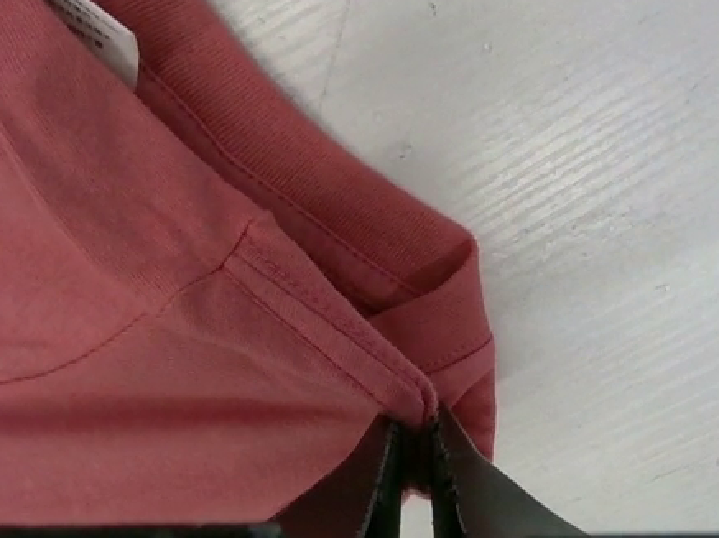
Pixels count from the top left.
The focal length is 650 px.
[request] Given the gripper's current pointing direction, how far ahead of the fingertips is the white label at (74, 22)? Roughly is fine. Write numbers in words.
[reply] Fifty millimetres.
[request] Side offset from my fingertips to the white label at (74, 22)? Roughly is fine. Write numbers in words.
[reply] Left: seventy millimetres.
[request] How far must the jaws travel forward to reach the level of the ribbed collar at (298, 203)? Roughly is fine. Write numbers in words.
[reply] Thirty-five millimetres.
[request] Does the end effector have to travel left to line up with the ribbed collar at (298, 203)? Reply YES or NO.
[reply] YES.
